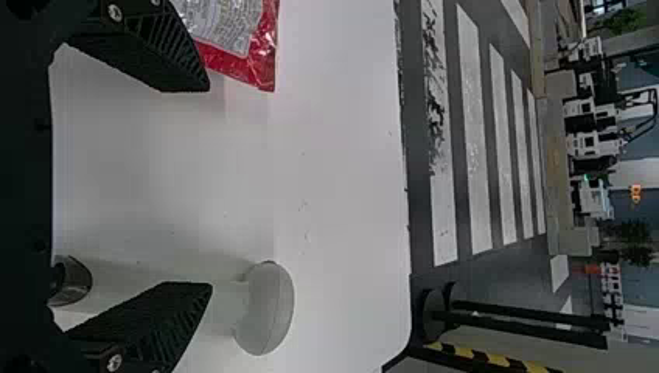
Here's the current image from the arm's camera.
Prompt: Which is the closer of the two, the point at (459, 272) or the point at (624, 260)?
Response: the point at (459, 272)

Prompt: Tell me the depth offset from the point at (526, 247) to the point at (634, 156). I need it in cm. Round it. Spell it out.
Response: five hundred ninety-nine centimetres

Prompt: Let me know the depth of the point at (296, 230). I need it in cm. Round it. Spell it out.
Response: thirty-five centimetres

